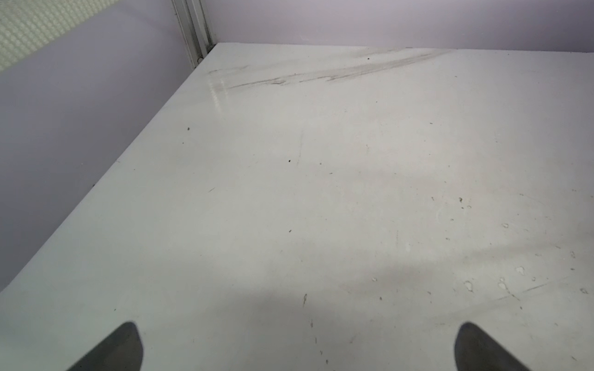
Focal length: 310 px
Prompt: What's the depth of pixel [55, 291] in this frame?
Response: 0.215m.

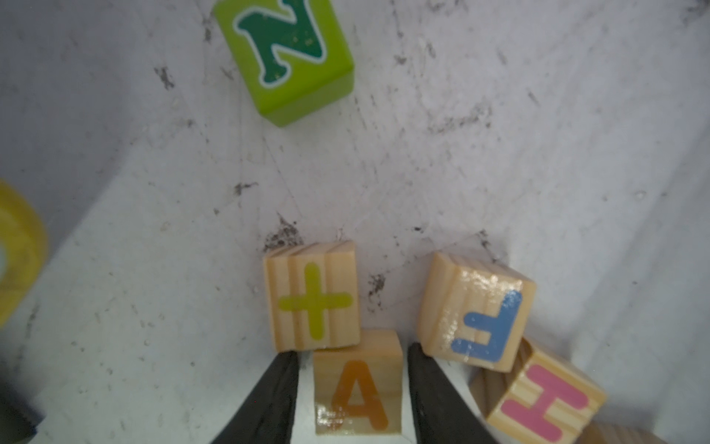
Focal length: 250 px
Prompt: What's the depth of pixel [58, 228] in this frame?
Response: 0.092m.

